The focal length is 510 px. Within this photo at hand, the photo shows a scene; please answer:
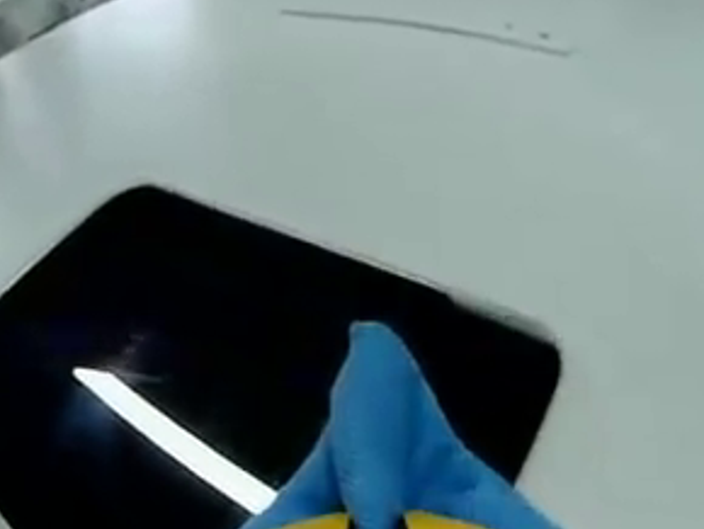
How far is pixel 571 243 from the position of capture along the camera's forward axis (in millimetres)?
206

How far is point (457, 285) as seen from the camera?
0.193 m

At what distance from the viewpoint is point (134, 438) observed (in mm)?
148

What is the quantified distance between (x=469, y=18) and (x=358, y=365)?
1.349ft

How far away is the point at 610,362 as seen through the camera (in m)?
0.162

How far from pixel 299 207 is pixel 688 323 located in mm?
176

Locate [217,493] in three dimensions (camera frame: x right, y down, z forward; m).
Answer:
(-0.039, 0.065, 0.133)

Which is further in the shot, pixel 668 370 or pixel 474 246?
pixel 474 246

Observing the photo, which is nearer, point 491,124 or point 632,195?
point 632,195

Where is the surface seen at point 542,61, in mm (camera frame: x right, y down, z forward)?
(146, -157, 355)

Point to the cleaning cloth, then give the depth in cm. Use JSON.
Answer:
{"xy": [379, 435], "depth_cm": 12.0}

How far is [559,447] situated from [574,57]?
33.5 centimetres

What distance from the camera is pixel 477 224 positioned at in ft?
0.716

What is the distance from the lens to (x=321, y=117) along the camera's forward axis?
0.299 meters

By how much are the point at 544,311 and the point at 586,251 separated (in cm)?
4.2

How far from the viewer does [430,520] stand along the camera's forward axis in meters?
0.098

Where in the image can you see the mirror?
[173, 362]

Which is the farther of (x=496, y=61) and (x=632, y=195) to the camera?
(x=496, y=61)

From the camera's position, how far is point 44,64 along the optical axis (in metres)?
0.500
